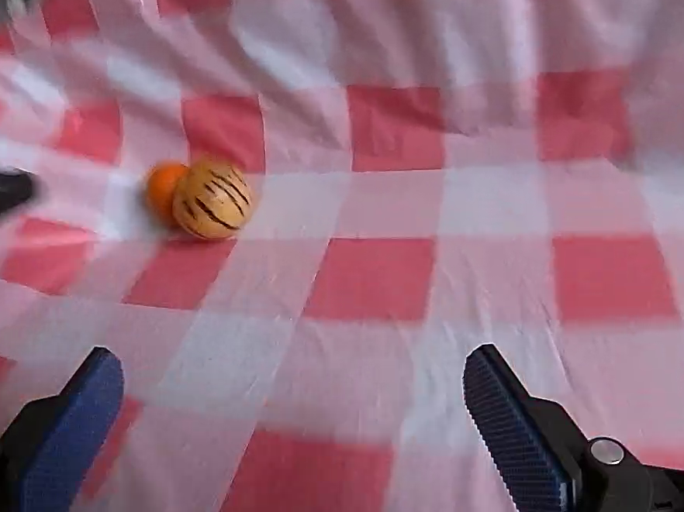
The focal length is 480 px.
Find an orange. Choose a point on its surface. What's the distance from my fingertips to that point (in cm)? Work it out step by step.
Where the fingertips would meet: pixel (298, 359), depth ≈ 12.9 cm
Orange: pixel (165, 176), depth ≈ 29.3 cm
Ahead = object depth - fingertip depth = 29.3 - 12.9 = 16.4 cm
Right of the fingertips ≈ -8.2 cm
Down from the fingertips ≈ -6.9 cm
Distance = √(ahead² + right² + down²) = √(16.4² + (-8.2)² + (-6.9)²) = 19.6 cm
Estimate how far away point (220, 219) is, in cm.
26.9
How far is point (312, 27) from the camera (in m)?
0.253
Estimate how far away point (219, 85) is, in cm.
29.7
